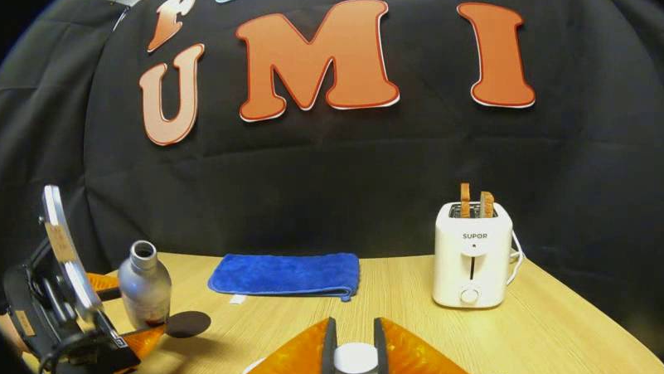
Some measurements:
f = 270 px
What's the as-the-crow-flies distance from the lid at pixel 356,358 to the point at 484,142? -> around 512mm
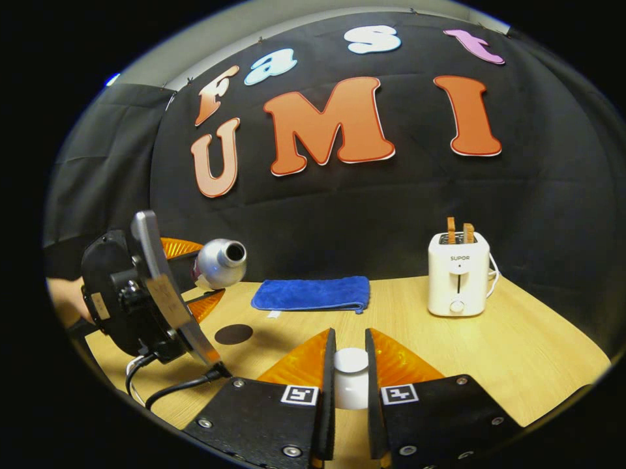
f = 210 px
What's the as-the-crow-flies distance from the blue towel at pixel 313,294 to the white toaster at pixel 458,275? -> around 361mm
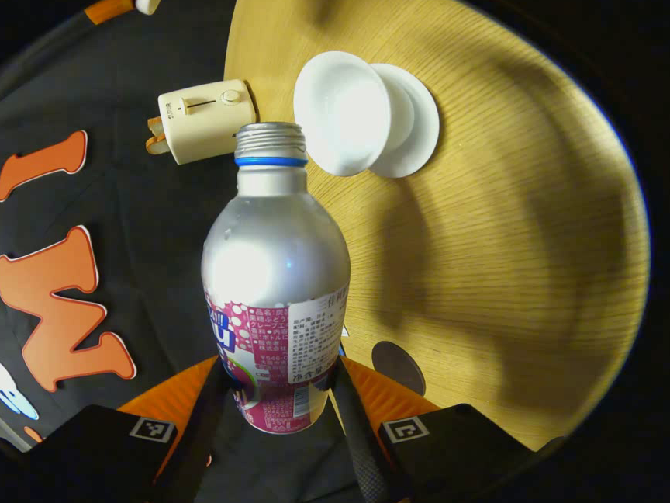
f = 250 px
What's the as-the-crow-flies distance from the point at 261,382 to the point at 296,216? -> around 80mm
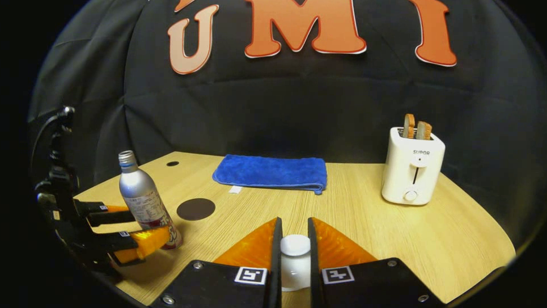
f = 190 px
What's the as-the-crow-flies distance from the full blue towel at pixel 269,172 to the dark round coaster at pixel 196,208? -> around 229mm
